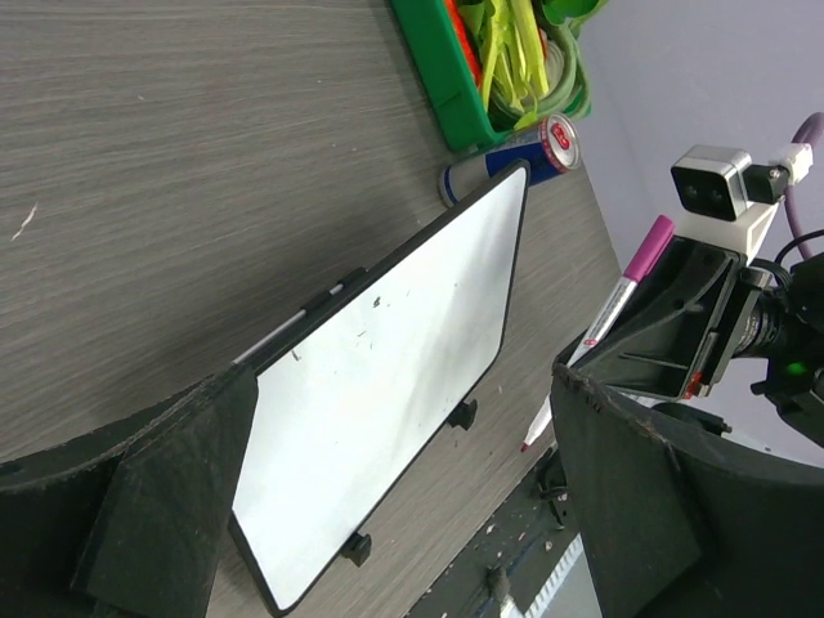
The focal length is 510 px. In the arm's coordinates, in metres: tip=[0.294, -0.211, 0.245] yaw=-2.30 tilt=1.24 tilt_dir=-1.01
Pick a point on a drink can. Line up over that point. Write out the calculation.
Drink can: pixel (545, 144)
Where the gripper would land: (266, 396)
Offset right in the picture ≈ 0.231 m
Offset up in the picture ≈ 0.222 m
Picture right, in the arm's axes = (cos(yaw), sin(yaw)) = (cos(-2.30), sin(-2.30)) = (-0.666, -0.746)
Picture up, in the arm's axes = (-sin(yaw), cos(yaw)) = (0.746, -0.666)
Move = offset right × picture right + offset up × picture up = 0.231 × (-0.666, -0.746) + 0.222 × (0.746, -0.666) = (0.012, -0.320) m
Goal = tip + move = (0.294, -0.211) + (0.012, -0.320) = (0.306, -0.531) m
Distance to move = √(0.012² + (-0.320)²) = 0.320 m
Lined up already (within 0.02 m)? 0.320 ≥ 0.02, so no
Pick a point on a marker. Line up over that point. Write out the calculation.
Marker: pixel (662, 231)
Where the gripper would land: (266, 396)
Offset right in the picture ≈ 0.203 m
Offset up in the picture ≈ 0.105 m
Picture right, in the arm's axes = (cos(yaw), sin(yaw)) = (cos(-2.30), sin(-2.30)) = (-0.666, -0.746)
Picture up, in the arm's axes = (-sin(yaw), cos(yaw)) = (0.746, -0.666)
Move = offset right × picture right + offset up × picture up = 0.203 × (-0.666, -0.746) + 0.105 × (0.746, -0.666) = (-0.057, -0.221) m
Goal = tip + move = (0.294, -0.211) + (-0.057, -0.221) = (0.237, -0.432) m
Distance to move = √((-0.057)² + (-0.221)²) = 0.228 m
Lined up already (within 0.02 m)? 0.228 ≥ 0.02, so no
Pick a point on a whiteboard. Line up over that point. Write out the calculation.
Whiteboard: pixel (350, 404)
Where the gripper would land: (266, 396)
Offset right in the picture ≈ 0.065 m
Offset up in the picture ≈ 0.002 m
Picture right, in the arm's axes = (cos(yaw), sin(yaw)) = (cos(-2.30), sin(-2.30)) = (-0.666, -0.746)
Picture up, in the arm's axes = (-sin(yaw), cos(yaw)) = (0.746, -0.666)
Move = offset right × picture right + offset up × picture up = 0.065 × (-0.666, -0.746) + 0.002 × (0.746, -0.666) = (-0.042, -0.050) m
Goal = tip + move = (0.294, -0.211) + (-0.042, -0.050) = (0.252, -0.261) m
Distance to move = √((-0.042)² + (-0.050)²) = 0.065 m
Lined up already (within 0.02 m)? 0.065 ≥ 0.02, so no
